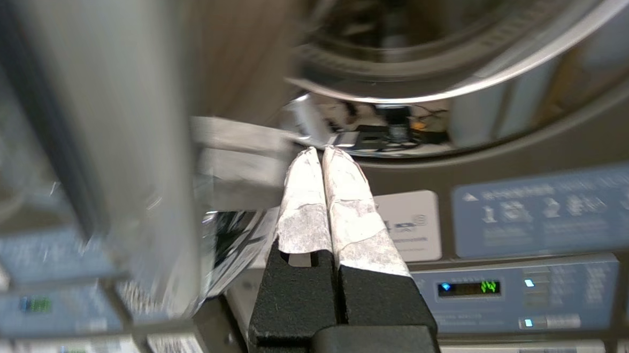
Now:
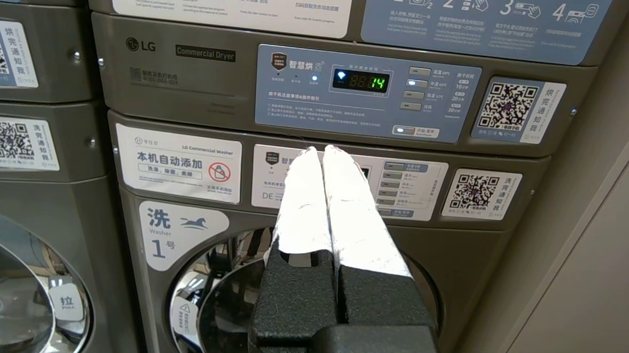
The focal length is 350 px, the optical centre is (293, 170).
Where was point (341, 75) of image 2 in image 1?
[446, 287]
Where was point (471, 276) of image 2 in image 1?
out of view
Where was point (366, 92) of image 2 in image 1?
[478, 297]
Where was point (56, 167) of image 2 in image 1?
out of view
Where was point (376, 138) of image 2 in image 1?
[501, 332]
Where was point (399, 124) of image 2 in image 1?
[526, 319]
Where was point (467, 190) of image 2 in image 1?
out of view
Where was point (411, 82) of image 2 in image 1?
[528, 284]
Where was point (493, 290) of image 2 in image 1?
out of view
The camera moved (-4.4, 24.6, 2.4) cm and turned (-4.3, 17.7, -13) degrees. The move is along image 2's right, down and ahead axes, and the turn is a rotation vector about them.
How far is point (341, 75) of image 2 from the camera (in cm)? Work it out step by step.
Match in image 1: (446, 287)
Lens distortion: small
Corrected for the turn = (446, 287) rotated by (4.3, -17.7, 13) degrees = (304, 268)
Parallax in y = 268 − 75 = 193 px
Pixels from centre = 268 − 170 = 98 px
Depth = (focal length × move down − pixels from centre × move ahead) ÷ parallax = (350 × 24.6 − 98 × 2.4) ÷ 193 = (8610 − 235.2) ÷ 193 = 8374.8 ÷ 193 = 43.4 cm
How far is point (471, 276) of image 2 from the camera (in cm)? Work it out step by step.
Match in image 1: out of view, so can't triangulate
Depth ≈ 61.4 cm
